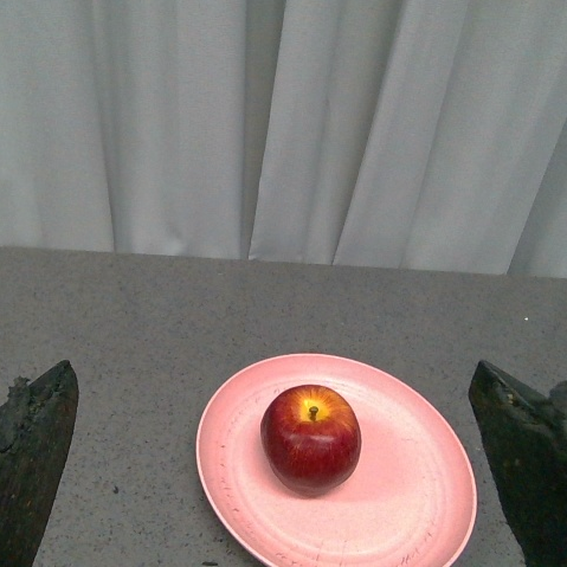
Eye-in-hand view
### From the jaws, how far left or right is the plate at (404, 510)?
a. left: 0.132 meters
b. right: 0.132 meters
b. right: 0.132 meters

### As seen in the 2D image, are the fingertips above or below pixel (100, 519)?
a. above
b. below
a. above

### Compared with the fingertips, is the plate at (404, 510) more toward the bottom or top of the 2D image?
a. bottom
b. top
a. bottom

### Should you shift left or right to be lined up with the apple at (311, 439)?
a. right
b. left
a. right

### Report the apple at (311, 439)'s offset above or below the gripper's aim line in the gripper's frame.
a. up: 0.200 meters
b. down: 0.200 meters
b. down: 0.200 meters

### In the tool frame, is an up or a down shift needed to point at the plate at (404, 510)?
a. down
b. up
a. down

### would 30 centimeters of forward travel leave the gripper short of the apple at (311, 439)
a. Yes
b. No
b. No

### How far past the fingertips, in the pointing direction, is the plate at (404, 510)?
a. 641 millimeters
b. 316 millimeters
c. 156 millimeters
c. 156 millimeters

